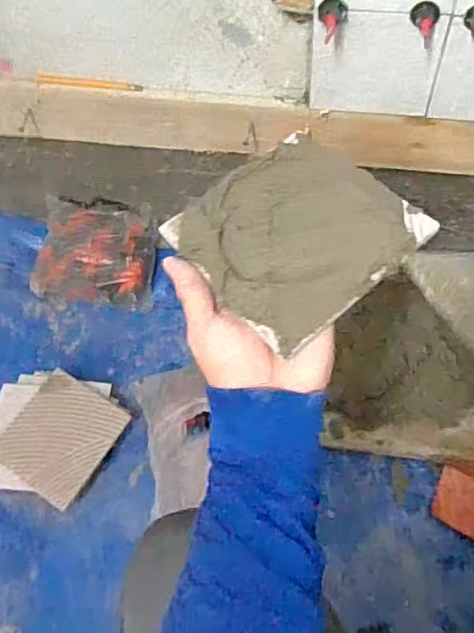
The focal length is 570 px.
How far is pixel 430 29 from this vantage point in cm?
58.3

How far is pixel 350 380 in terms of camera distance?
914 millimetres

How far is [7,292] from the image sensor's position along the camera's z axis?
106.5 centimetres

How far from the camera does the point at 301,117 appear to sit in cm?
74.2

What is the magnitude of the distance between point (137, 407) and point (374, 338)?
397 mm

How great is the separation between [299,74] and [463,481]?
0.63 m

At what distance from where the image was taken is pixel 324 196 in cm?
39.4

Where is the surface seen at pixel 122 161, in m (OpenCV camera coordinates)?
(-0.197, -0.273, 0.959)

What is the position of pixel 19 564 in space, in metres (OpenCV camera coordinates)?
(-0.303, 0.332, 0.885)

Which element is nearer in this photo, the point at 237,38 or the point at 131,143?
the point at 237,38

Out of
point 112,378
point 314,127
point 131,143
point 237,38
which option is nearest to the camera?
point 237,38

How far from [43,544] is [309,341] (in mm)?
673

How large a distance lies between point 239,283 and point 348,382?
57.2cm

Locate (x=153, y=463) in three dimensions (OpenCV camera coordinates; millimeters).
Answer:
(-123, 207, 912)

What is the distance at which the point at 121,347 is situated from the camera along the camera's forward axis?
1.02 m

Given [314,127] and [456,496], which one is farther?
[456,496]

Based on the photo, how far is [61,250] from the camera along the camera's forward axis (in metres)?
1.06

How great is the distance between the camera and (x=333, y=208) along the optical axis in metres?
0.39

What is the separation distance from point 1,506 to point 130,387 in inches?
9.60

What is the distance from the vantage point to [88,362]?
3.361 feet

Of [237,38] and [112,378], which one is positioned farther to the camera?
[112,378]

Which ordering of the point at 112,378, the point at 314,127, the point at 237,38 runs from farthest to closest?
the point at 112,378
the point at 314,127
the point at 237,38

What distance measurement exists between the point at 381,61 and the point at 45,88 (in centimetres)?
48.6
